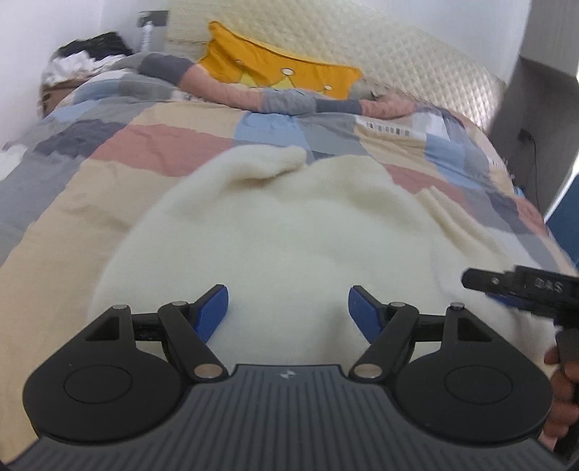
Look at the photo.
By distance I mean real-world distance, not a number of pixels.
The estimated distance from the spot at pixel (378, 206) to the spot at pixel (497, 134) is sixty-three inches.
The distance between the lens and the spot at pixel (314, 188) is fourteen inches.
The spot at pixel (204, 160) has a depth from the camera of eighteen inches.
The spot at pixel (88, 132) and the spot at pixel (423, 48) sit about fifty-five inches from each other.
